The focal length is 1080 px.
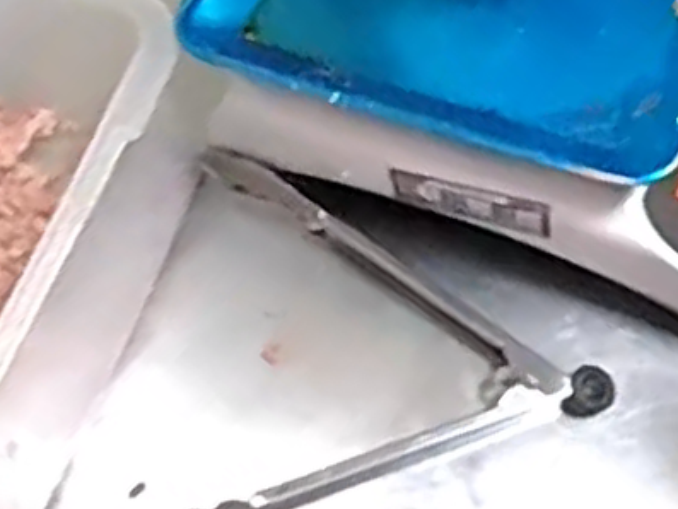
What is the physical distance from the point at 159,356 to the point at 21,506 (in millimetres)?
92

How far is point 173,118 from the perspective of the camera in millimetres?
582

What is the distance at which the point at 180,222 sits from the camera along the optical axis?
59.9 cm

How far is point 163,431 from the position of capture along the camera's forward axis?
0.546m

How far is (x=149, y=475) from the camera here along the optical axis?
1.749 ft

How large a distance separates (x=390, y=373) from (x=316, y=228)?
0.276ft

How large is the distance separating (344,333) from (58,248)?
0.472ft

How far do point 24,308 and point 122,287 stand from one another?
106mm

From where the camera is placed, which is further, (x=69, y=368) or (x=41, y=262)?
(x=69, y=368)

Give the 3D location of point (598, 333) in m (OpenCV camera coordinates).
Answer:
(0.126, 0.039, 0.520)

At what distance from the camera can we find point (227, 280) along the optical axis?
578 millimetres

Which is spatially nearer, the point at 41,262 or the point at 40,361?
the point at 41,262

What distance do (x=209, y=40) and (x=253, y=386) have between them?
170 mm

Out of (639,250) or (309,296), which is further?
(309,296)

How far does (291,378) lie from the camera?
21.45 inches

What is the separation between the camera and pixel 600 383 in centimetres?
50.0

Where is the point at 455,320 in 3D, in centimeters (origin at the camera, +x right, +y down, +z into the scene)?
(5.7, 3.2, 52.5)

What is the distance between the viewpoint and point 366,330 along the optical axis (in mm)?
547

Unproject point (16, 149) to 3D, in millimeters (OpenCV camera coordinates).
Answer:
(-176, -59, 623)

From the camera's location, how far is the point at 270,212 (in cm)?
59.0

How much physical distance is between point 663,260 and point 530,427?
0.333ft
